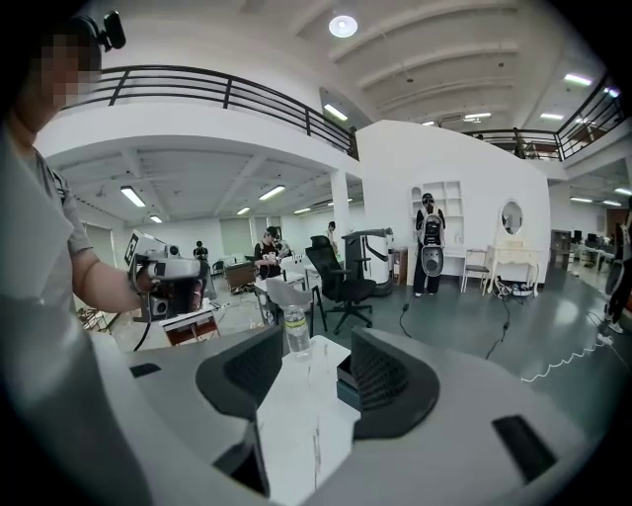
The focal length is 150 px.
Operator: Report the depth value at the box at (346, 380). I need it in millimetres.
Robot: Roughly 244 mm
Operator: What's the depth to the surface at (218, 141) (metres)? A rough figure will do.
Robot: Roughly 1.28 m
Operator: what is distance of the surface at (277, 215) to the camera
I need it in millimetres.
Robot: Roughly 6156 mm
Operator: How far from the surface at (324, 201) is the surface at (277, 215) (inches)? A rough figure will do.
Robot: Roughly 81 in
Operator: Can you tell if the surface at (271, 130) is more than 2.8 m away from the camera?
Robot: No
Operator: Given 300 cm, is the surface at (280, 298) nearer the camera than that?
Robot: Yes
